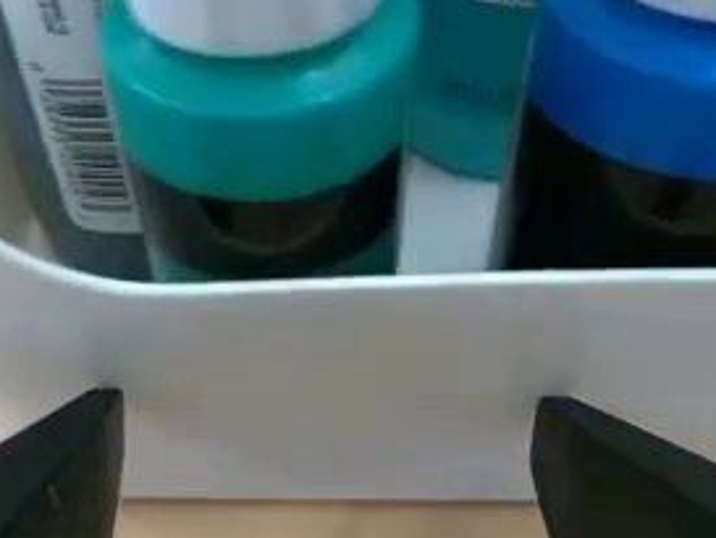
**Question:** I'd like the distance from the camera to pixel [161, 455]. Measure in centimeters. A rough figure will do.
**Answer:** Along the camera's viewing axis, pixel [161, 455] is 12 centimeters out.

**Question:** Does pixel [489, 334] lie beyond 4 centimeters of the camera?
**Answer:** yes

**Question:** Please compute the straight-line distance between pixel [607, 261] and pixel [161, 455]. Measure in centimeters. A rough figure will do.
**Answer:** A straight line from pixel [607, 261] to pixel [161, 455] would be 7 centimeters long.

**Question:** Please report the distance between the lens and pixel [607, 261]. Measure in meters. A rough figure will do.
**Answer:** From the viewpoint of this photo, pixel [607, 261] is 0.11 meters away.

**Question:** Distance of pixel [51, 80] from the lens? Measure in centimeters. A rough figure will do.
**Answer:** Pixel [51, 80] sits 12 centimeters from the camera.

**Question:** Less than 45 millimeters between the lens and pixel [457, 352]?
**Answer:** no

